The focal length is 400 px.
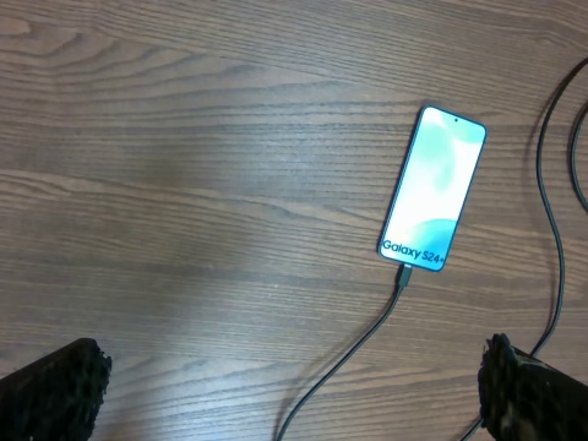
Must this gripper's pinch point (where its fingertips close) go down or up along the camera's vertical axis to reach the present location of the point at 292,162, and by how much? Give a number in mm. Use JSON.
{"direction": "up", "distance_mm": 89}

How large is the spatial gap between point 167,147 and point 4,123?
0.438 feet

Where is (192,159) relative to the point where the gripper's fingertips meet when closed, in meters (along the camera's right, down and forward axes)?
(-0.093, -0.089, 0.270)

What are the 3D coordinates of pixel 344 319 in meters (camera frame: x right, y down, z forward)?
(0.053, 0.102, 0.411)

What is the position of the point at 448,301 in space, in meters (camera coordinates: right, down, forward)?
(0.168, 0.089, 0.429)

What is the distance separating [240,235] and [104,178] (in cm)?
13.1

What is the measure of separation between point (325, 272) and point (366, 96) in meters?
0.178

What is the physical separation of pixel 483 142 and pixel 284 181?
8.20 inches

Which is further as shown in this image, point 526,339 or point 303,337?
point 526,339

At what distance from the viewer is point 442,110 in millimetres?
392

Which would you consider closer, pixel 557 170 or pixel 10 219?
pixel 10 219

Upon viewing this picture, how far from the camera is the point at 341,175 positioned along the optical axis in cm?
39.1

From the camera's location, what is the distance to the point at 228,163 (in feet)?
1.219

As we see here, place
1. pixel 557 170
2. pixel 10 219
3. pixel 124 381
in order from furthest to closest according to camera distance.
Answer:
1. pixel 557 170
2. pixel 124 381
3. pixel 10 219

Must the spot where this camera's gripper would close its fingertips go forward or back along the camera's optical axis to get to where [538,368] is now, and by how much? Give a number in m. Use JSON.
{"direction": "back", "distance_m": 0.017}

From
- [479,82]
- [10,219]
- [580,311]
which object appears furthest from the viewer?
[580,311]

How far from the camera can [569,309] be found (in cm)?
45.8

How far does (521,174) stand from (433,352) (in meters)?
0.216

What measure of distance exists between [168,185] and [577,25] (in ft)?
1.492

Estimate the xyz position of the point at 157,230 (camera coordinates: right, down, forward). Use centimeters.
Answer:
(-12.6, 1.0, 36.8)

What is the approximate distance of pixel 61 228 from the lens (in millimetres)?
353

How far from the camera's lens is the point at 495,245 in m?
0.431

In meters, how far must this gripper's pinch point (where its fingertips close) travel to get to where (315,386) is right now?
0.342

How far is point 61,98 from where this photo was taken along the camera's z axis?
1.119 ft

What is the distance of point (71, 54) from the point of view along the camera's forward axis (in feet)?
1.109

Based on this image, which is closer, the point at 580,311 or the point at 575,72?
the point at 575,72

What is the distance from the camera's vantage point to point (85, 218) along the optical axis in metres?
0.356
